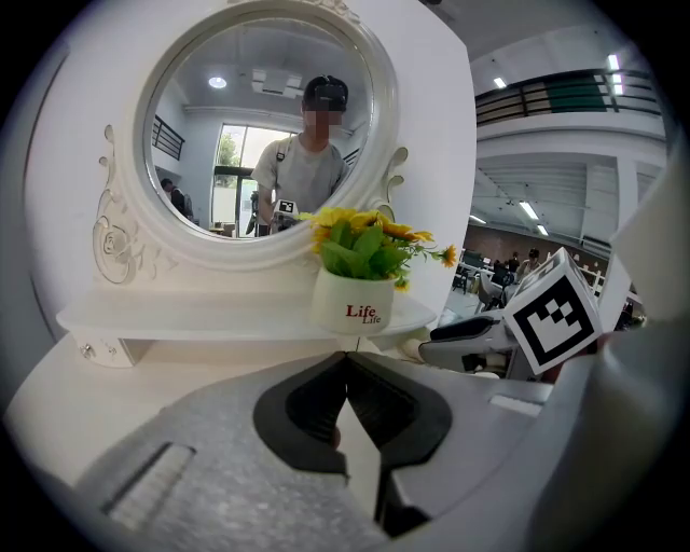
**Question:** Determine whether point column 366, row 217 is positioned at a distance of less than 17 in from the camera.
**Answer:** yes

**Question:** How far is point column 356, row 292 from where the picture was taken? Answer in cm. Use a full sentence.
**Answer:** Point column 356, row 292 is at a depth of 20.0 cm.

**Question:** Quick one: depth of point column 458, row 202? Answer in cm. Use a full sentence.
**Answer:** The estimated depth of point column 458, row 202 from the camera is 43.3 cm.

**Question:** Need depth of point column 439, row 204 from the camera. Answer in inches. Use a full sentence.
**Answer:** From the lens, point column 439, row 204 is about 15.8 in away.

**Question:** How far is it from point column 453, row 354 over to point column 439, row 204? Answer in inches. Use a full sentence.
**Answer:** The 3D distance between point column 453, row 354 and point column 439, row 204 comes to 16.1 in.

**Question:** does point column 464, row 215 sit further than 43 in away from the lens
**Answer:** no

